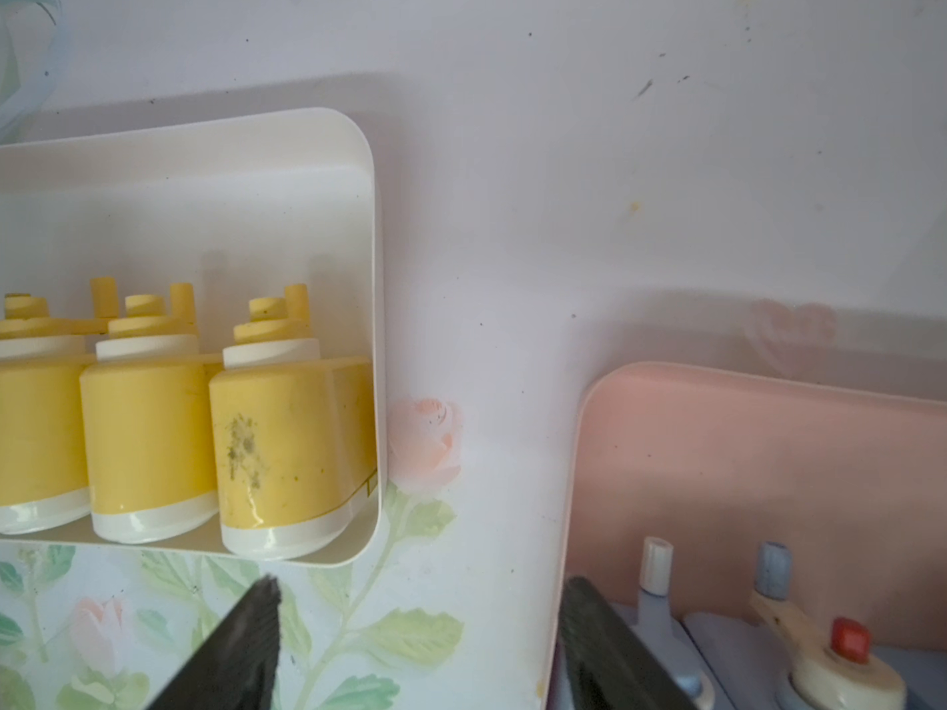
> Forward gap along the gripper's pointing direction between gripper tips and the white tray at <238, 205>? Measure in cm.
18.4
> what's the side-to-side gap from the fingers to the white tray at <238, 205>
Measure in cm.
left: 10.1
> Q: lateral offset of the pink tray at <909, 497> from the end effector's fingertips. Measure in cm.
right: 21.0
> need the TCP aimed at the white tray at <238, 205>, camera frame up or down?
up
> tcp to the pink tray at <909, 497> along the approach axis, how far
Measure in cm.
8.4
